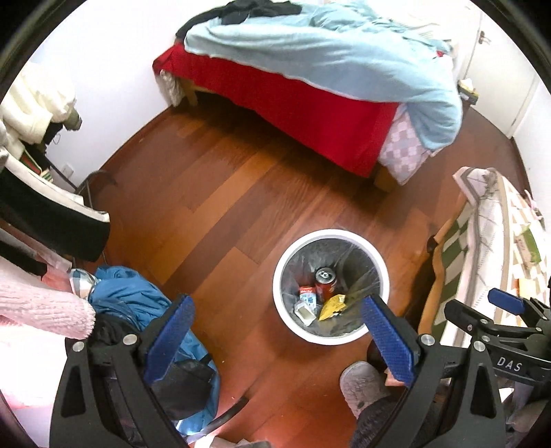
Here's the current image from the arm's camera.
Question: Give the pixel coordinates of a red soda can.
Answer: (325, 281)

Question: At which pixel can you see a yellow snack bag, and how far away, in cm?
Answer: (331, 306), 57.5 centimetres

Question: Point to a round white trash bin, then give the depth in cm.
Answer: (286, 262), 46.9 centimetres

